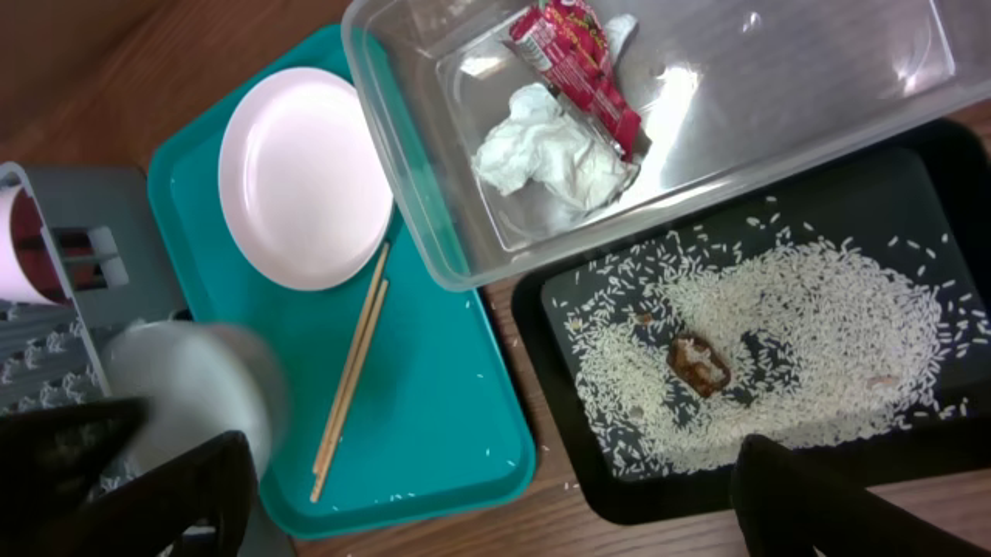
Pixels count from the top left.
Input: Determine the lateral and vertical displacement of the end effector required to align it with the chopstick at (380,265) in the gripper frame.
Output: left: 9.6 centimetres, then down: 9.6 centimetres
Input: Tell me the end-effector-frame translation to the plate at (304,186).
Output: left: 16.9 centimetres, then down: 4.2 centimetres, then forward: 36.7 centimetres
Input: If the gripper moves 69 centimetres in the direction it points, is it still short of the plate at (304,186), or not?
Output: no
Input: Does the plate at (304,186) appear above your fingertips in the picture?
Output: yes
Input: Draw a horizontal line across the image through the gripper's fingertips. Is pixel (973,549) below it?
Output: yes
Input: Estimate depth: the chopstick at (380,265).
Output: 42.4 centimetres
